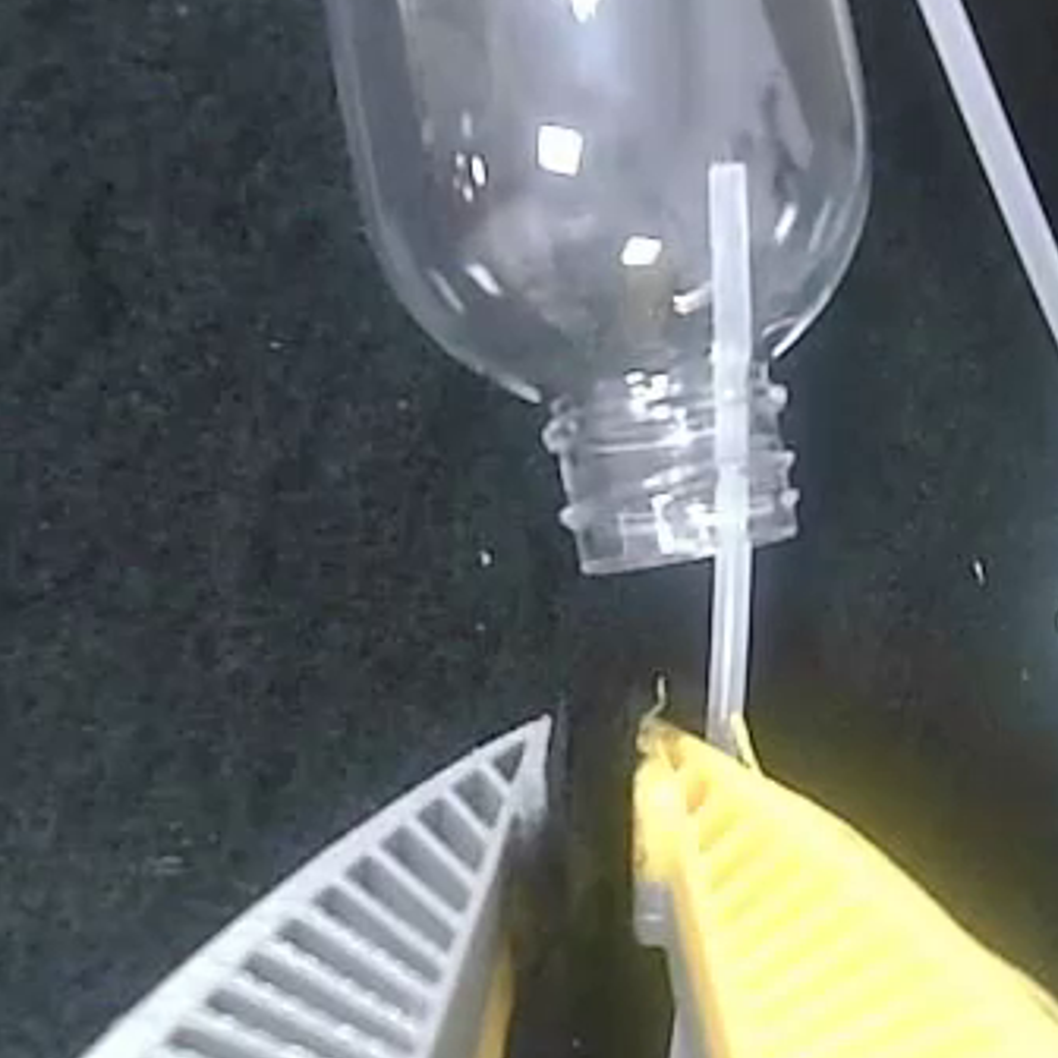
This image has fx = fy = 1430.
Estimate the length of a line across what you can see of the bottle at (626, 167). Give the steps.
Actual size: about 4.2 cm
Endpoints: (366, 214), (863, 126)
Apparent size = sqrt((863 - 366)^2 + (214 - 126)^2) = 505 px
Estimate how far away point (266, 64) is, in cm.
14.9
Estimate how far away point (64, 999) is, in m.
0.136
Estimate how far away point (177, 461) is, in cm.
14.3
